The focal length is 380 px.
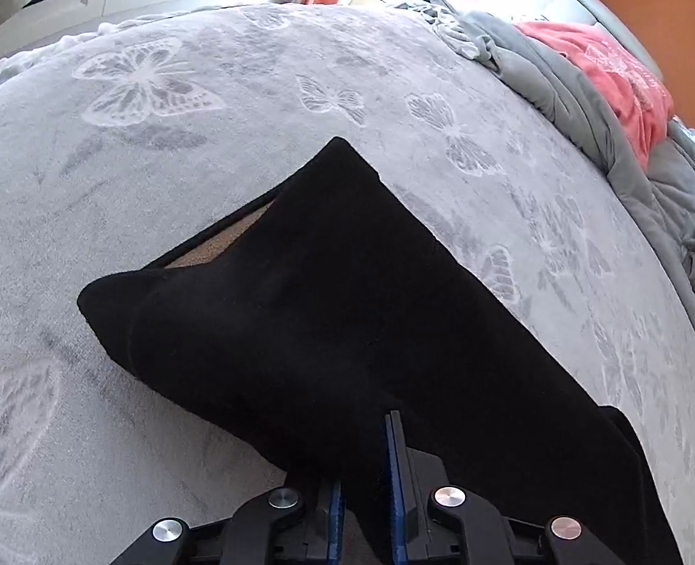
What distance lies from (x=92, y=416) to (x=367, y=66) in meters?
0.388

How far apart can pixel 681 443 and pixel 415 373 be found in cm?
59.6

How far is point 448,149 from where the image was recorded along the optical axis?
33.9 centimetres

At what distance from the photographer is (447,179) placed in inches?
12.06

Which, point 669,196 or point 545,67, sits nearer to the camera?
point 545,67

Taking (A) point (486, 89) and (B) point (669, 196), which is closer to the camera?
(A) point (486, 89)

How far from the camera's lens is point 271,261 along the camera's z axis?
157 millimetres

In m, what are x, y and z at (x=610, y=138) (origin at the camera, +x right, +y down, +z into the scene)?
(0.653, -0.394, 0.740)

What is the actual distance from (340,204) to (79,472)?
0.531ft

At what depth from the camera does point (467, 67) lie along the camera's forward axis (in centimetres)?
57.8

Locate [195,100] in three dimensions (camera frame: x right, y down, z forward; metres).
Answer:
(-0.098, -0.119, 0.209)

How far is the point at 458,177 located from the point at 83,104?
298 mm

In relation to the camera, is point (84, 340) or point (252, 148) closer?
point (84, 340)

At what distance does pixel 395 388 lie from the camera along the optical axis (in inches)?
6.08

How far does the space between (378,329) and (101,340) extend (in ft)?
0.378

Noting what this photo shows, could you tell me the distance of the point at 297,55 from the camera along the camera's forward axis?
11.75 inches

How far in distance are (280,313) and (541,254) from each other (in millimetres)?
293

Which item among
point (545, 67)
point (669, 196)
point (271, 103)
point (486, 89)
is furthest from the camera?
point (669, 196)

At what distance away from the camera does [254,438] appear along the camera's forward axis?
12.3 cm

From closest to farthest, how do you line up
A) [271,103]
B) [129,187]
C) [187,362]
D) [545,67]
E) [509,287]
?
[187,362], [129,187], [271,103], [509,287], [545,67]

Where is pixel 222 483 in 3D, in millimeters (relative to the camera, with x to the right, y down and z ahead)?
(-48, 73, 121)

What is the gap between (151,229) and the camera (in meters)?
0.156

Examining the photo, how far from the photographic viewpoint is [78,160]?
0.151 meters
